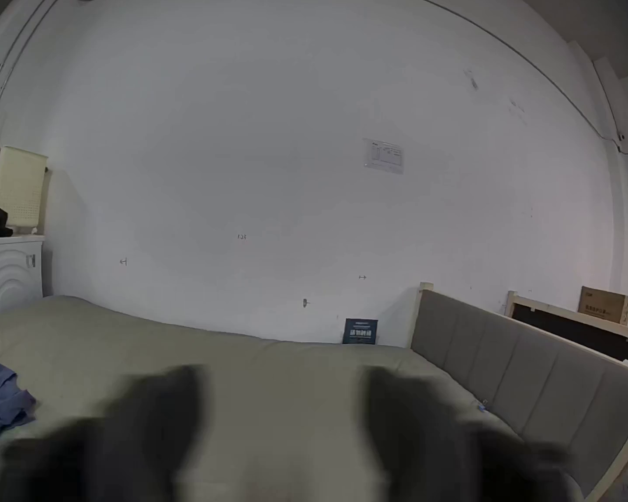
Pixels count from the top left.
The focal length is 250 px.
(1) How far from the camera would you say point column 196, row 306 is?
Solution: ~1.11 m
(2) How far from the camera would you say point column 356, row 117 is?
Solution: ~1.20 m
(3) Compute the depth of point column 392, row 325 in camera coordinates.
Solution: ~1.27 m
